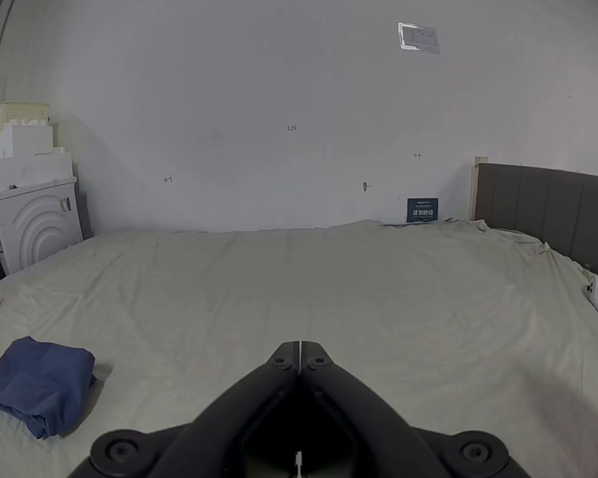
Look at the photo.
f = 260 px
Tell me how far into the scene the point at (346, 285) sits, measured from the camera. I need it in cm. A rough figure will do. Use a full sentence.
Relative to the camera, the point at (346, 285) sits at a depth of 60 cm.
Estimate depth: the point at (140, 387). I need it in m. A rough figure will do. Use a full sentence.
Looking through the camera, the point at (140, 387) is about 0.29 m away.
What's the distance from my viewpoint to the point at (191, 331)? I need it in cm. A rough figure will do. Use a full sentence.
The z-distance from the camera to the point at (191, 331) is 44 cm.
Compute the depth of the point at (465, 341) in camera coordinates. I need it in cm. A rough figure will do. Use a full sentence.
Relative to the camera, the point at (465, 341) sits at a depth of 37 cm.
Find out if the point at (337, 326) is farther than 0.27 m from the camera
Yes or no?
yes
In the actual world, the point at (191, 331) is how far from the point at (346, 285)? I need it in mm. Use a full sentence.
The vector from the point at (191, 331) to the point at (346, 285) has a length of 359 mm.
